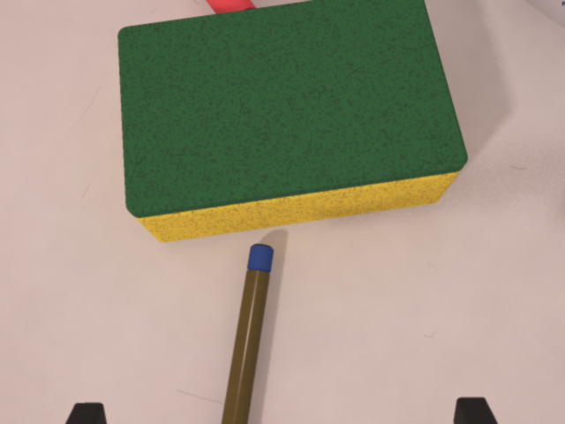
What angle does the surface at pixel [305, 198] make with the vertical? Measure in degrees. 1
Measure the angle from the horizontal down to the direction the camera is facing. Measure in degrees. 72
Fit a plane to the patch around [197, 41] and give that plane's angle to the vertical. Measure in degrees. 90
